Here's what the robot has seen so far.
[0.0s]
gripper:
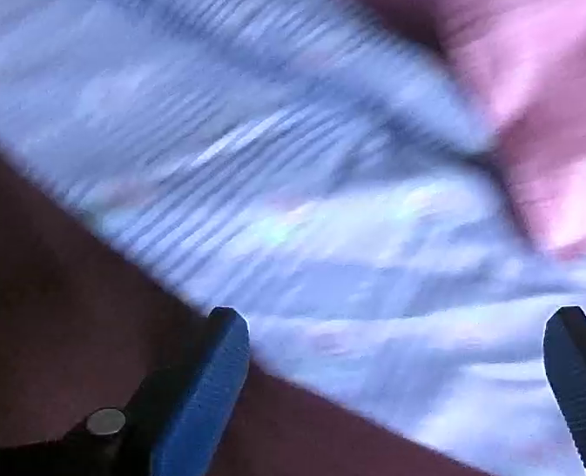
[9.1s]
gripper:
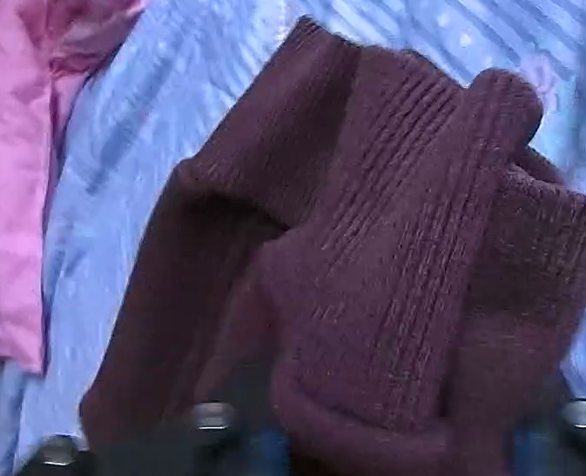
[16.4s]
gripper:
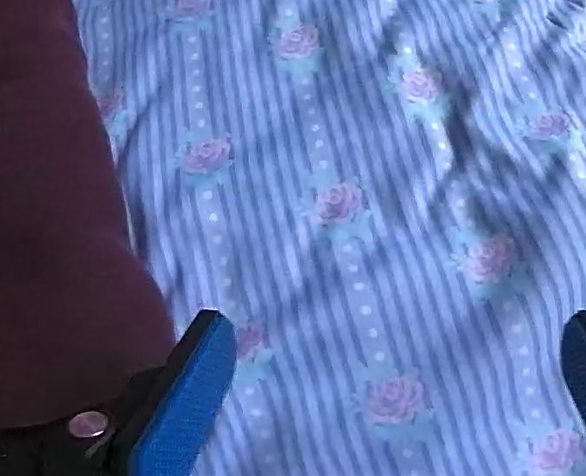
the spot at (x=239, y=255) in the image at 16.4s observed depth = 218 millimetres
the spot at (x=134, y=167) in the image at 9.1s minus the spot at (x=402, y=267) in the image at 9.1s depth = 257 millimetres
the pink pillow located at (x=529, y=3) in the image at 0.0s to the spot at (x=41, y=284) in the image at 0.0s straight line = 282 millimetres
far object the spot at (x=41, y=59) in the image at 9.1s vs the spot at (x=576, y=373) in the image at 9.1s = The spot at (x=41, y=59) in the image at 9.1s
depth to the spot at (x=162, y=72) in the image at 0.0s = 254 millimetres
